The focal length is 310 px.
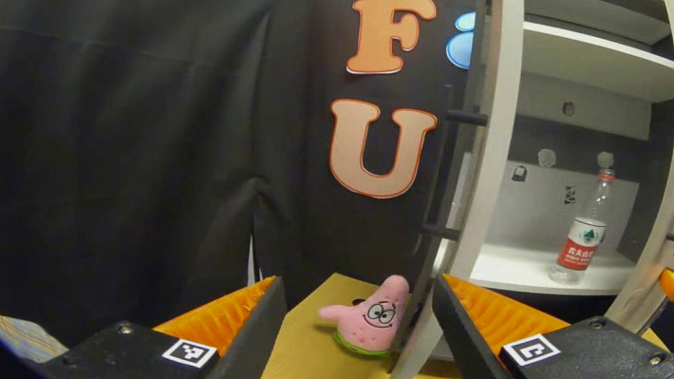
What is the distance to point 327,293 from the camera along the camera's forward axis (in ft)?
2.941

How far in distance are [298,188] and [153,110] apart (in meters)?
0.575

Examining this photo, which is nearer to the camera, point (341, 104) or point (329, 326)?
point (329, 326)

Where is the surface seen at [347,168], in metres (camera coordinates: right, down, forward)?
(0.035, -0.076, 0.979)

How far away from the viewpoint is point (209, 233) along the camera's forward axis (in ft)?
2.869

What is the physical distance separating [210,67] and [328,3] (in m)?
0.537

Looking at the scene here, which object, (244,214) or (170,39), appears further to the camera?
(244,214)

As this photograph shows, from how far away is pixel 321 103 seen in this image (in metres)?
0.977

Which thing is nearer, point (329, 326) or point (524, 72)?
point (524, 72)

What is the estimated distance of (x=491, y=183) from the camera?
174mm

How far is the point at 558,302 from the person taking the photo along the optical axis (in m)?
0.543

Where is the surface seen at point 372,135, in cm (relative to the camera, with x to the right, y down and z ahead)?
(11.1, -19.1, 92.8)

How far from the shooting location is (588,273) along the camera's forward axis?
0.418 meters

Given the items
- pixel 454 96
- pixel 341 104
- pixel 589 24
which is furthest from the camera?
pixel 341 104

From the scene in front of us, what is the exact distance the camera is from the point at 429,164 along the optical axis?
87.7 cm

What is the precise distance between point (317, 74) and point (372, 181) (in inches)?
17.86

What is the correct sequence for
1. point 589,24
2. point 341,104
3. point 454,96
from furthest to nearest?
point 341,104 → point 454,96 → point 589,24

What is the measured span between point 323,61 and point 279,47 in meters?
0.173

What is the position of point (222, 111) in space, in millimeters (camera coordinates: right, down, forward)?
(-351, -252, 844)

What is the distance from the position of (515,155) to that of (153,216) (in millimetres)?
900

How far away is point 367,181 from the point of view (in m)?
0.963

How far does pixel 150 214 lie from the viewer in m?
0.675

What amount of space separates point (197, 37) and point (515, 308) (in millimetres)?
905
